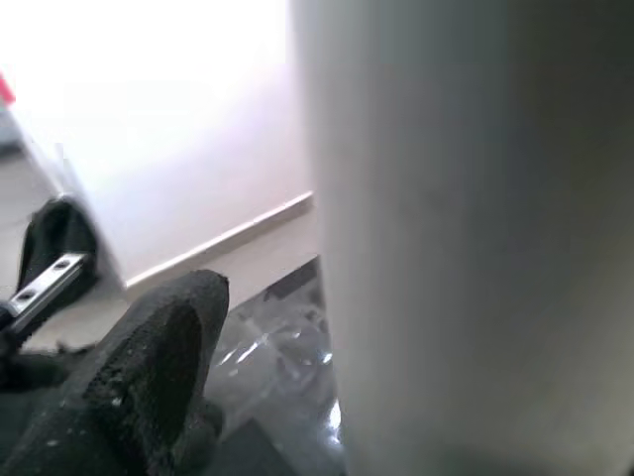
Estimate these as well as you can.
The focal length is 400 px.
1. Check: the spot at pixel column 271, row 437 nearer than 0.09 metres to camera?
Nope.
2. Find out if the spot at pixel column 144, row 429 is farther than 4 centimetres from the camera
Yep.
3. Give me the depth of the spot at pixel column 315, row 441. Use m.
0.161 metres.
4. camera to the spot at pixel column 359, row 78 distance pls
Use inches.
2.2 inches.
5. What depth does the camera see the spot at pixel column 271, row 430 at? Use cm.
16.7 centimetres.
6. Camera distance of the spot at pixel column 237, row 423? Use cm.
17.1 centimetres.
